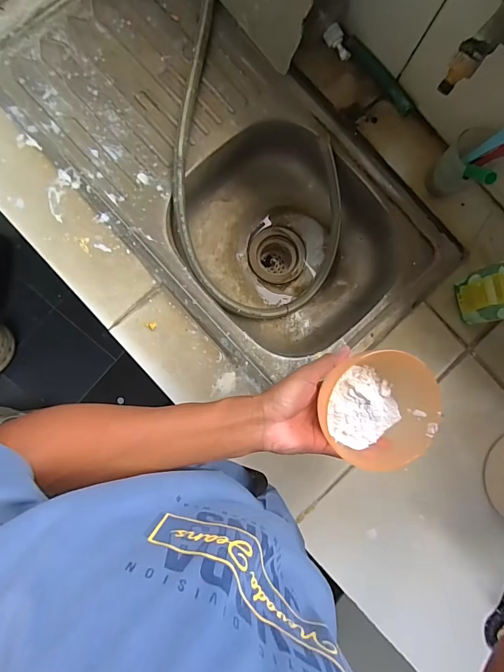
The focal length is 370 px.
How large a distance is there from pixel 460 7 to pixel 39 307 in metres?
1.400

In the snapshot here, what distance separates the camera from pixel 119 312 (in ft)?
1.838

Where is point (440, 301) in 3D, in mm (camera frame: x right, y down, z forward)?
(303, -55, 598)

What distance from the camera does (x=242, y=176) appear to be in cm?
69.2

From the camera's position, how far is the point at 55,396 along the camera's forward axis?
4.476 feet

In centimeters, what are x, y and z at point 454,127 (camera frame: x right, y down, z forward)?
(32.1, -33.1, 59.3)

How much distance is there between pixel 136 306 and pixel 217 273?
0.602ft

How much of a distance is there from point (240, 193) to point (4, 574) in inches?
26.11

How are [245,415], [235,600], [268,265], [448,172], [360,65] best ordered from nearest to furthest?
1. [235,600]
2. [245,415]
3. [448,172]
4. [360,65]
5. [268,265]

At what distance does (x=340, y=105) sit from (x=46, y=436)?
640 millimetres

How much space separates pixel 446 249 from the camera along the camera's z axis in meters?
0.605

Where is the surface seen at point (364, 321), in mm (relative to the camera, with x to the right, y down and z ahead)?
(180, -23, 593)

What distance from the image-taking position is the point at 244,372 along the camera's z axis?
563 mm

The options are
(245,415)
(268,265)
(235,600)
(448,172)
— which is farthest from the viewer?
(268,265)

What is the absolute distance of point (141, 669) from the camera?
15.4 cm

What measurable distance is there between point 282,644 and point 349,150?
64.4 cm

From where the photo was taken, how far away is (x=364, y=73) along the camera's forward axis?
0.608 m

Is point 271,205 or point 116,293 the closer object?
point 116,293

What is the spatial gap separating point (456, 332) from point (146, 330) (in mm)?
491

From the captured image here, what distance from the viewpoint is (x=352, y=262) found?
2.327 feet

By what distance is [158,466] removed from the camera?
348 mm

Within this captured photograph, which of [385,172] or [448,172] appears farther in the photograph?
[385,172]

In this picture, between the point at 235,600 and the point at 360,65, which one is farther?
the point at 360,65
